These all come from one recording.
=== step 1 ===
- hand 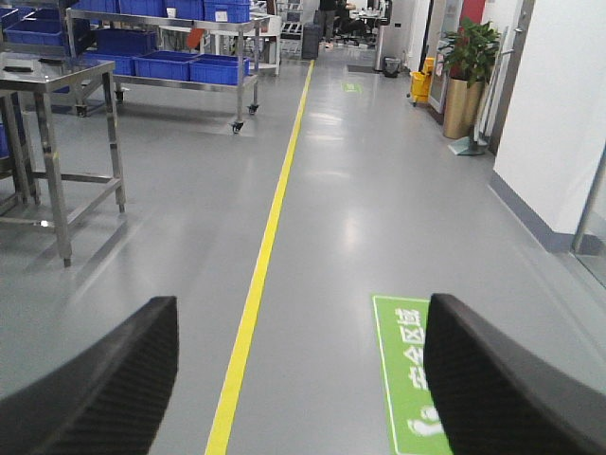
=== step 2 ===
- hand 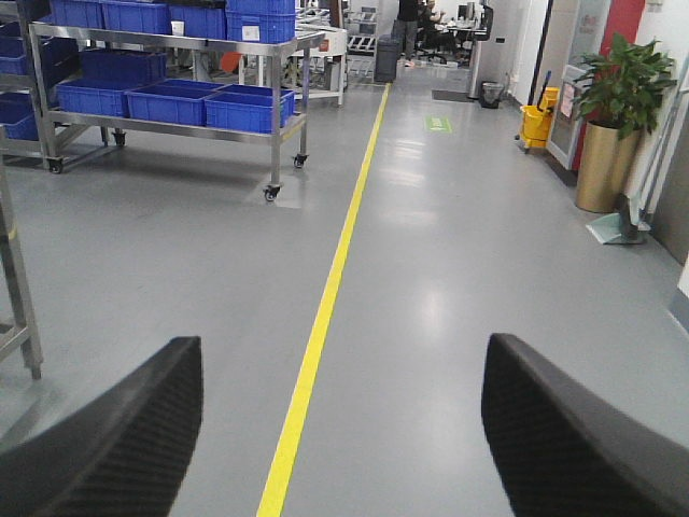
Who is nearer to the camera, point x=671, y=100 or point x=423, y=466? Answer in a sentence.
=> In the depth comparison of point x=671, y=100 and point x=423, y=466, the closer one is point x=423, y=466.
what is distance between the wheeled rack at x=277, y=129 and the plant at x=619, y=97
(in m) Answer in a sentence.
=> The real-world distance between the wheeled rack at x=277, y=129 and the plant at x=619, y=97 is approximately 1.96 m.
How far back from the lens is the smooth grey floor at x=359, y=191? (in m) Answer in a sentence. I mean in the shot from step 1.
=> The distance between the lens and the smooth grey floor at x=359, y=191 is 3.05 m.
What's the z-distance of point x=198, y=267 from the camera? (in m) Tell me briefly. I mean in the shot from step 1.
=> Point x=198, y=267 is at a depth of 2.07 m.
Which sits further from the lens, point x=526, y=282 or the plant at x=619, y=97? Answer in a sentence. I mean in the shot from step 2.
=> Ranking the plant at x=619, y=97 and point x=526, y=282 by depth, the farther comes out as the plant at x=619, y=97.
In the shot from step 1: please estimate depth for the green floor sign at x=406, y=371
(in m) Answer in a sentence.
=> The distance between the camera and the green floor sign at x=406, y=371 comes out to 1.58 m.
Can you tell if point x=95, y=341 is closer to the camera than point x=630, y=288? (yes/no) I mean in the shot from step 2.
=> yes
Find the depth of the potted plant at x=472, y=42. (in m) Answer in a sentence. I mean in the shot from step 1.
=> The z-distance from the camera to the potted plant at x=472, y=42 is 4.03 m.
